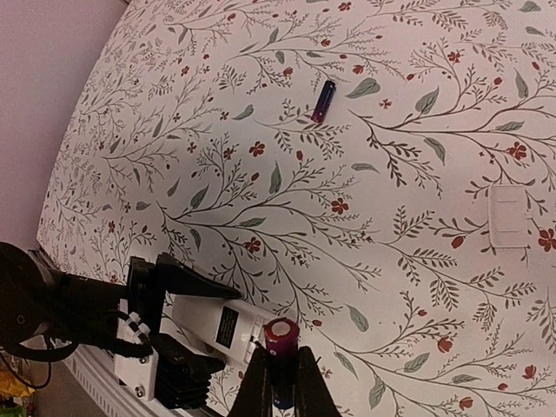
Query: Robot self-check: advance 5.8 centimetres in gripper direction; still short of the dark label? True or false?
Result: True
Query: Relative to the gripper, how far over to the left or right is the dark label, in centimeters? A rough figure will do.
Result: Left: 5 centimetres
